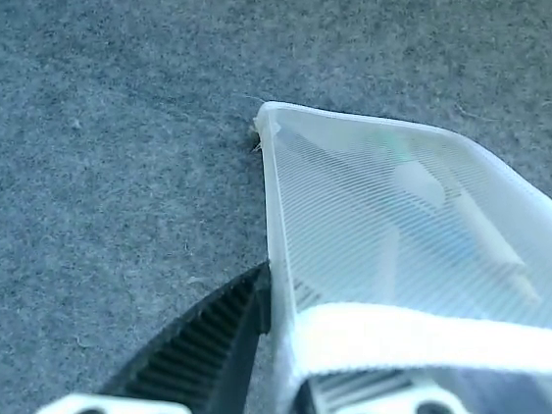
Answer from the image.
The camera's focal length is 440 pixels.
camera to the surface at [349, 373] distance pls 88 millimeters
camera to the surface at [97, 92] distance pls 286 millimeters
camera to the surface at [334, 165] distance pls 246 millimeters
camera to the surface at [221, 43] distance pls 289 millimeters
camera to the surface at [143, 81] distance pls 287 millimeters
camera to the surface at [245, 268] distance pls 275 millimeters
